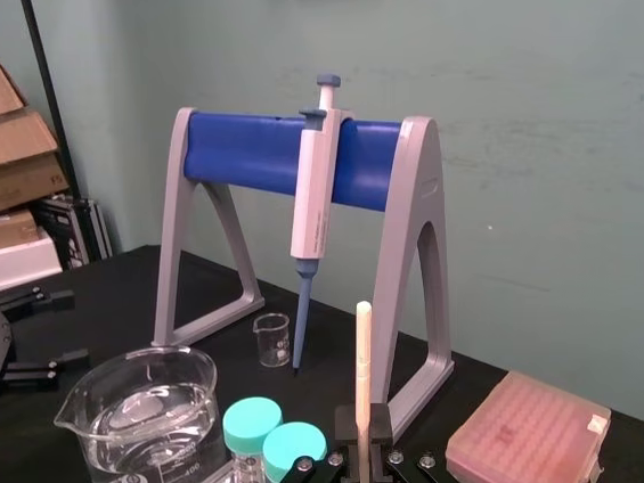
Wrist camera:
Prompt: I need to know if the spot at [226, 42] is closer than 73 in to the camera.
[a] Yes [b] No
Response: a

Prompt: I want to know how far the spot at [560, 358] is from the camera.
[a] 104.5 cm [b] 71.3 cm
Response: b

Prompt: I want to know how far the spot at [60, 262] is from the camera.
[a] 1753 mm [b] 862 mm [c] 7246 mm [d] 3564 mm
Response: a

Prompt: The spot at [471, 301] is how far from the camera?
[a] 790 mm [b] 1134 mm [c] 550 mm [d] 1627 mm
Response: a

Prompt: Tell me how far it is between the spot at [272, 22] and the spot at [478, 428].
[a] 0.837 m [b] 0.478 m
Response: a

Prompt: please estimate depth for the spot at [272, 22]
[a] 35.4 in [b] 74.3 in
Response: a

